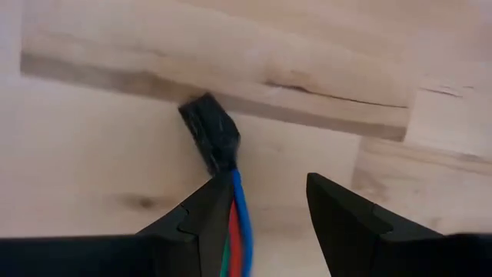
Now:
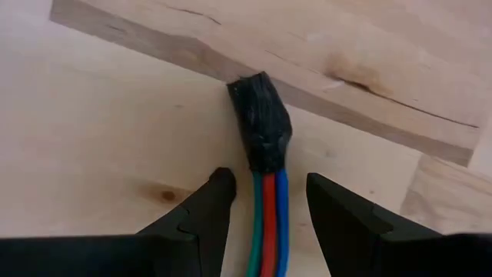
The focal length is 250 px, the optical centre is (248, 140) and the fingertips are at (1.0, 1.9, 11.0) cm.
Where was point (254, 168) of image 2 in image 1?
[213, 168]
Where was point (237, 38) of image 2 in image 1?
[181, 66]
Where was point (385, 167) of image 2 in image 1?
[330, 152]
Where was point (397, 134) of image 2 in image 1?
[336, 123]
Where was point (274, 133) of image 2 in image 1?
[224, 138]
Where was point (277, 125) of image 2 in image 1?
[225, 132]
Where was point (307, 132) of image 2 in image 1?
[255, 134]
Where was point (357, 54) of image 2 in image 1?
[291, 62]
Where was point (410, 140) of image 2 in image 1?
[348, 127]
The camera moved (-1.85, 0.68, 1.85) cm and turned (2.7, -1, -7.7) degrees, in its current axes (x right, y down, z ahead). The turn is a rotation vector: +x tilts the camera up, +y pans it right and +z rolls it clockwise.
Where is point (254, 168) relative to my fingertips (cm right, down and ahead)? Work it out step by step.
Match in image 1: (213, 168)
Lens distortion: small
Corrected for the turn = (213, 168) rotated by (-2.7, 1, 7.7) degrees = (213, 175)
Shift in x = 213 − 254 = -41 px
Pixels from centre = 213 − 248 = -35 px
Depth = (focal length × move right − pixels from centre × move ahead) / shift = (250 × (-1.85) − (-35) × 1.85) / (-41) = (-462.5 − (-64.75)) / (-41) = -397.75 / (-41) = 9.7 cm
Right of the camera = (x − centre x) × depth / focal length = (254 − 248) × 9.7 / 250 = 0.2 cm
Down from the camera = (y − centre y) × depth / focal length = (168 − 140) × 9.7 / 250 = 1.1 cm
Offset = (right, down, depth) − fingertips = (0.2, 1.1, 9.7) − (1.0, 1.9, 11.0) = (-0.8, -0.8, -1.3) cm
Is that point where the fingertips would close? maybe
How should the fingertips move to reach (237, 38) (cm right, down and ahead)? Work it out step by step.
Match in image 1: (181, 66)
Lens distortion: small
Corrected for the turn = (181, 66) rotated by (-2.7, 1, 7.7) degrees = (196, 71)
Shift in x = 196 − 237 = -41 px
Pixels from centre = 196 − 248 = -52 px
Depth = (focal length × move right − pixels from centre × move ahead) / shift = (250 × (-1.85) − (-52) × 1.85) / (-41) = (-462.5 − (-96.2)) / (-41) = -366.3 / (-41) = 8.9 cm
Right of the camera = (x − centre x) × depth / focal length = (237 − 248) × 8.9 / 250 = -0.4 cm
Down from the camera = (y − centre y) × depth / focal length = (38 − 140) × 8.9 / 250 = -3.6 cm
Offset = (right, down, depth) − fingertips = (-0.4, -3.6, 8.9) − (1.0, 1.9, 11.0) = (-1.4, -5.5, -2.1) cm
Is that point where the fingertips would close? no
